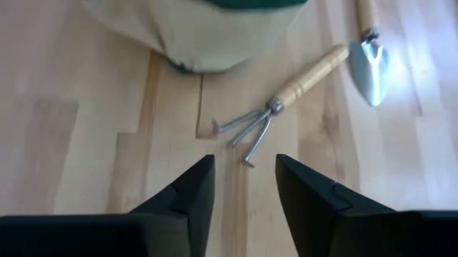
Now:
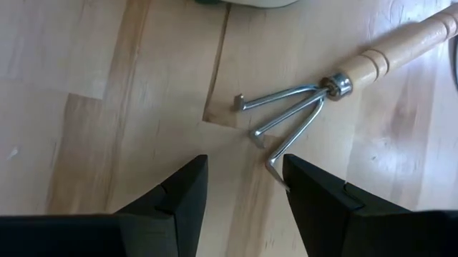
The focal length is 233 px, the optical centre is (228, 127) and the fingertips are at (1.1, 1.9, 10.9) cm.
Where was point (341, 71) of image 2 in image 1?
[275, 97]
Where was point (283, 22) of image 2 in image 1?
[235, 77]
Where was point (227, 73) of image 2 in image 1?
[206, 111]
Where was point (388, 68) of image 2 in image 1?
[302, 90]
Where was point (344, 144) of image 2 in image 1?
[292, 142]
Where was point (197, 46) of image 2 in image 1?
[187, 98]
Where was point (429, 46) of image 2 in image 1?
[324, 72]
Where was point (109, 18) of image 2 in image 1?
[137, 90]
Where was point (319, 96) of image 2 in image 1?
[266, 114]
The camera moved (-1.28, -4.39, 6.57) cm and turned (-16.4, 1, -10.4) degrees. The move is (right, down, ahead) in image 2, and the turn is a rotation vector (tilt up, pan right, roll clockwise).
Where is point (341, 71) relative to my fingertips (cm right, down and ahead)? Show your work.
In image 1: (275, 97)
Lens distortion: small
With the camera's turn undone = (275, 97) rotated by (16.4, -1, 10.4) degrees = (286, 35)
Disparity in x = 286 − 341 = -55 px
Pixels from centre = 286 − 228 = 58 px
Depth = (focal length × move right − pixels from centre × move ahead) ÷ disparity = (233 × (-1.28) − 58 × 6.57) ÷ (-55) = (-298.24 − 381.06) ÷ (-55) = -679.3 ÷ (-55) = 12.4 cm
Right of the camera = (x − centre x) × depth ÷ focal length = (341 − 228) × 12.4 ÷ 233 = 6.0 cm
Down from the camera = (y − centre y) × depth ÷ focal length = (71 − 127) × 12.4 ÷ 233 = -3.0 cm
Offset = (right, down, depth) − fingertips = (6.0, -3.0, 12.4) − (1.1, 1.9, 10.9) = (4.9, -4.9, 1.5) cm
Between the fingers? no
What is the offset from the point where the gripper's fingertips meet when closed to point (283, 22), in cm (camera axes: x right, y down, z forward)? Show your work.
In image 1: (235, 77)
Lens distortion: small
With the camera's turn undone = (235, 77) rotated by (16.4, -1, 10.4) degrees = (248, 3)
Disparity in x = 248 − 283 = -35 px
Pixels from centre = 248 − 228 = 20 px
Depth = (focal length × move right − pixels from centre × move ahead) ÷ disparity = (233 × (-1.28) − 20 × 6.57) ÷ (-35) = (-298.24 − 131.4) ÷ (-35) = -429.64 ÷ (-35) = 12.3 cm
Right of the camera = (x − centre x) × depth ÷ focal length = (283 − 228) × 12.3 ÷ 233 = 2.9 cm
Down from the camera = (y − centre y) × depth ÷ focal length = (22 − 127) × 12.3 ÷ 233 = -5.5 cm
Offset = (right, down, depth) − fingertips = (2.9, -5.5, 12.3) − (1.1, 1.9, 10.9) = (1.8, -7.4, 1.4) cm
Between the fingers? no
